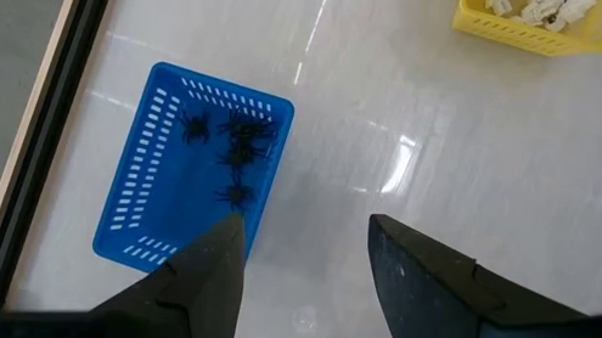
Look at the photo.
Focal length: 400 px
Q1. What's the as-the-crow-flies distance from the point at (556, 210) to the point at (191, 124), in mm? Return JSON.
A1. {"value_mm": 316}

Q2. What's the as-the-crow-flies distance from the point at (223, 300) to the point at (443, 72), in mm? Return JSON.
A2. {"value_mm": 320}

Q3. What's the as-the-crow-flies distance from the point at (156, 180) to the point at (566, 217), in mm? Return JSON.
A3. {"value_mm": 346}

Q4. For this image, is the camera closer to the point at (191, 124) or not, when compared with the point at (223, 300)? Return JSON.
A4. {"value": false}

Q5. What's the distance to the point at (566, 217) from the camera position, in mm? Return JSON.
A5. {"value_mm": 342}

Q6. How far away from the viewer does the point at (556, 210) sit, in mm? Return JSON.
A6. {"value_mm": 342}

